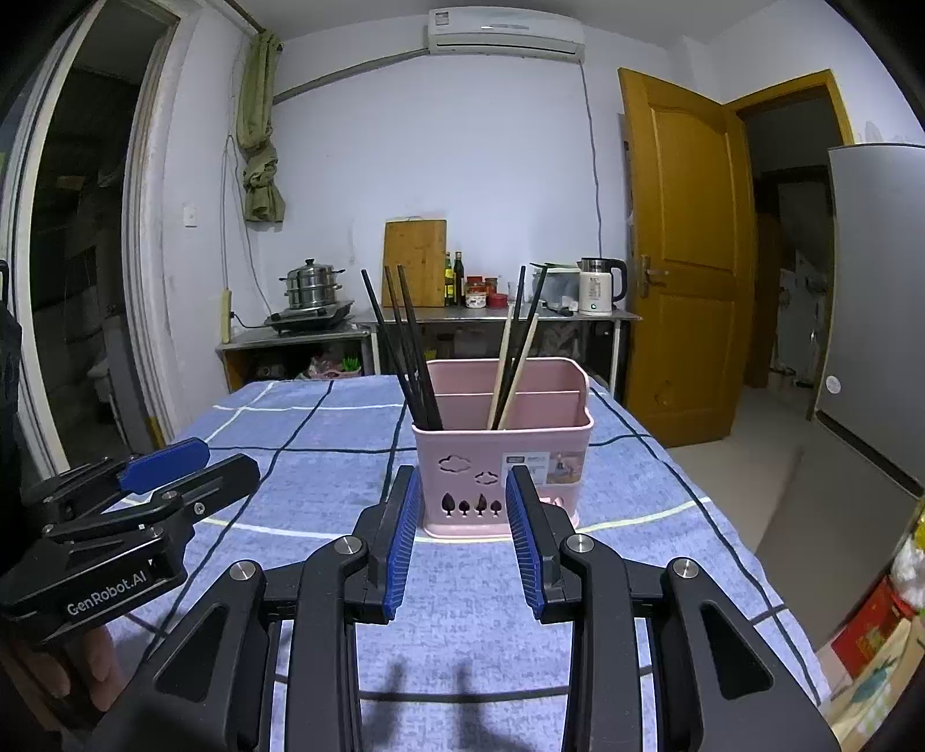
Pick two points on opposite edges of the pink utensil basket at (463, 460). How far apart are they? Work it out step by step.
Real size ≈ 13.7 cm
Edge pixels: (417, 450), (587, 445)
Apparent size = √((587 − 417)² + (450 − 445)²) = 170 px
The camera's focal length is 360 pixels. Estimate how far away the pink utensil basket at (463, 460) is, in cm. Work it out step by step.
Depth = focal length × real size ÷ apparent size = 360 × 13.7 ÷ 170 = 29.0 cm
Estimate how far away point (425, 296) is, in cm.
167.8
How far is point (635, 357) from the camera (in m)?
1.496
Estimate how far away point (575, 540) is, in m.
0.080
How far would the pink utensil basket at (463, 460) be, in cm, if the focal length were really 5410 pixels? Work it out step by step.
Depth = focal length × real size ÷ apparent size = 5410 × 13.7 ÷ 170 = 436.0 cm
